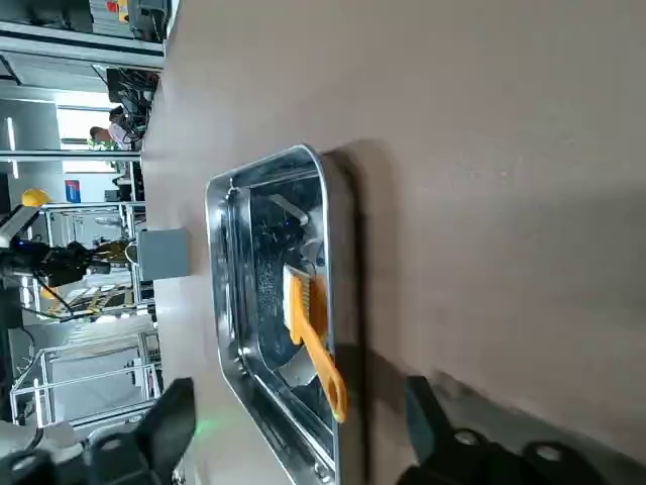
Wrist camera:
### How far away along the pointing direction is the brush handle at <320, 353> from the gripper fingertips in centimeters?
3.4 cm forward.

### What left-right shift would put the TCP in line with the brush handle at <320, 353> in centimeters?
About 0.7 cm to the right, I think.

